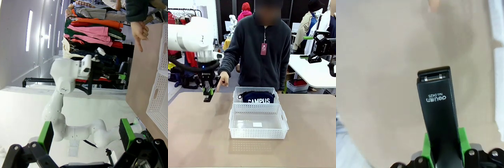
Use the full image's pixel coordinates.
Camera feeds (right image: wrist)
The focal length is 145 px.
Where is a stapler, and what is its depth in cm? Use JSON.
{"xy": [437, 115], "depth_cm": 11.7}
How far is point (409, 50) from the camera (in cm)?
28.6
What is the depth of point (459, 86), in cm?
32.7
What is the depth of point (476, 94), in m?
0.337
